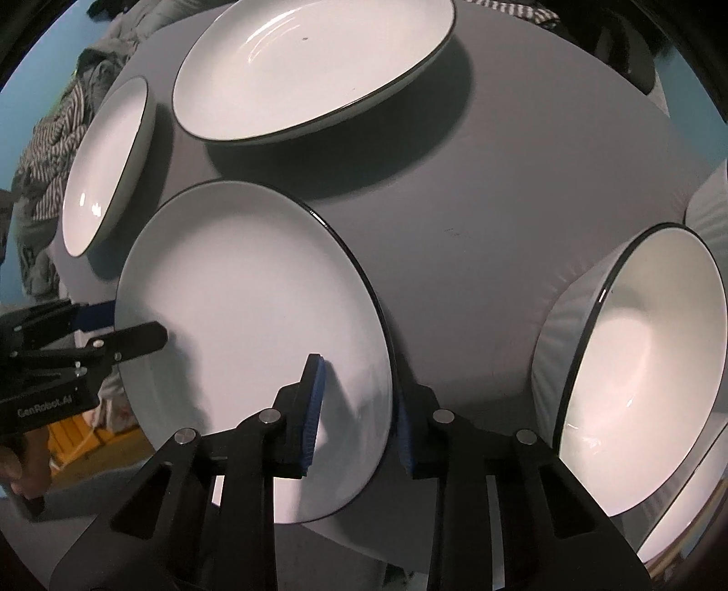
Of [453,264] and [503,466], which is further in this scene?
[453,264]

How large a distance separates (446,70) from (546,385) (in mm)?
155

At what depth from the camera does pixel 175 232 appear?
0.409ft

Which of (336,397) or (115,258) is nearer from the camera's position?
(336,397)

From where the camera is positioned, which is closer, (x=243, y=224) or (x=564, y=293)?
(x=564, y=293)

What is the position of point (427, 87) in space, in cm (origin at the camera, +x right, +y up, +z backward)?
(3.8, 10.6, -11.1)

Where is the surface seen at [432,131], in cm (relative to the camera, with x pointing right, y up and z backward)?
(3.7, 7.7, -11.2)

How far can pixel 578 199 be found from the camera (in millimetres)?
96

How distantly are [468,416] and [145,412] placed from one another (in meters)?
0.19

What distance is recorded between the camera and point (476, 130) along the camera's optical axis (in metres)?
0.11

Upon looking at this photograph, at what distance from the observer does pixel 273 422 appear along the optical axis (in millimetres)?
74

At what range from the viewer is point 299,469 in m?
0.06

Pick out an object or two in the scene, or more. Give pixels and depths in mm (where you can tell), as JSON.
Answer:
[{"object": "ribbed white bowl", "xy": [637, 364]}, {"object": "white black-rimmed plate", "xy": [246, 318], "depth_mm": 131}]

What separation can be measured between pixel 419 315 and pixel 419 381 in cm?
3.0

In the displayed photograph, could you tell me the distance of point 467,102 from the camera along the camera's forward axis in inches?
4.21

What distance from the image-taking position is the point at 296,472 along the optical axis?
0.205 feet

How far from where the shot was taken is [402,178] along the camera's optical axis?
0.384ft

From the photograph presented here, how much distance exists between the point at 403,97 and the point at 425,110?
13 mm
